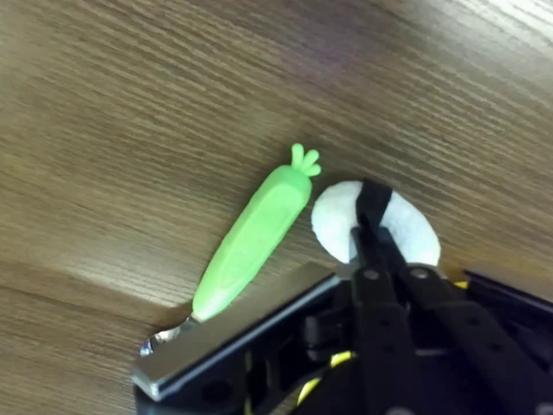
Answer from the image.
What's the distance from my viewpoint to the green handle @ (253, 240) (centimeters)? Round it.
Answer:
Around 19 cm.
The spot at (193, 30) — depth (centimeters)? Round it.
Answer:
Around 17 cm.
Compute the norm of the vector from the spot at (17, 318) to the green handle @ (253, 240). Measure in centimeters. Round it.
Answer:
Around 14 cm.
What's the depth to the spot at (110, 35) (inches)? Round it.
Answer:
Around 7 in.
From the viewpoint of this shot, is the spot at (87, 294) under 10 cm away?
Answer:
No.
